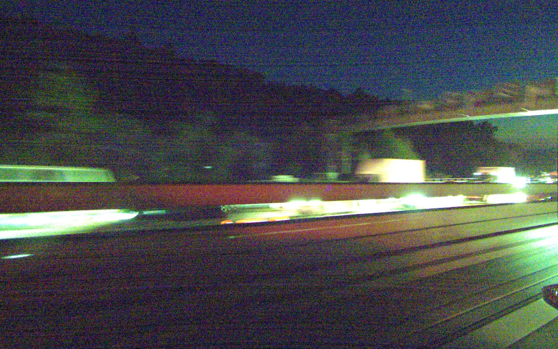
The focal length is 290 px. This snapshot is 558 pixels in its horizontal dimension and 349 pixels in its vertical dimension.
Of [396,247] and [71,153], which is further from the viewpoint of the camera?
[71,153]

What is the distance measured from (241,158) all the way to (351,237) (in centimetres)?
3303

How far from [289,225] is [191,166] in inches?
1060

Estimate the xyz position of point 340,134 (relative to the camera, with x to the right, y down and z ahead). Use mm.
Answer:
(8258, -5644, 39731)

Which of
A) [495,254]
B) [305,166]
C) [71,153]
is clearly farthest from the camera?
[305,166]

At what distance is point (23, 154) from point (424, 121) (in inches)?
1194

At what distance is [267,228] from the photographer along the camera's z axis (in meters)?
2.21

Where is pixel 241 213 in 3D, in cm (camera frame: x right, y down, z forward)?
(-42, 37, 303)

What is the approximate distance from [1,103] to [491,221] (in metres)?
87.3

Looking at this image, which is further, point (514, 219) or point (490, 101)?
point (490, 101)

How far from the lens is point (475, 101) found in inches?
793

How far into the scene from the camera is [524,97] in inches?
747

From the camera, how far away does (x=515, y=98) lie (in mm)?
19161

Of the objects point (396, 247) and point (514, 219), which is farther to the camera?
point (514, 219)

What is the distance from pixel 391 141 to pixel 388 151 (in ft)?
5.08

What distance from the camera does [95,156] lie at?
2264 centimetres

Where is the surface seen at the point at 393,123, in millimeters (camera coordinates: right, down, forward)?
(10484, -4772, 26613)

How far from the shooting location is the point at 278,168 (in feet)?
121

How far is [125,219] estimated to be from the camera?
1.85 m

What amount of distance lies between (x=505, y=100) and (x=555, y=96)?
8.81ft

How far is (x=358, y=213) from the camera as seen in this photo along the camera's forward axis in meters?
2.78

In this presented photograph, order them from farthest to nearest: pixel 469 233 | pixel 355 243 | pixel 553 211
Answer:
pixel 553 211 > pixel 469 233 > pixel 355 243

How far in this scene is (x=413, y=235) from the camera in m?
3.14
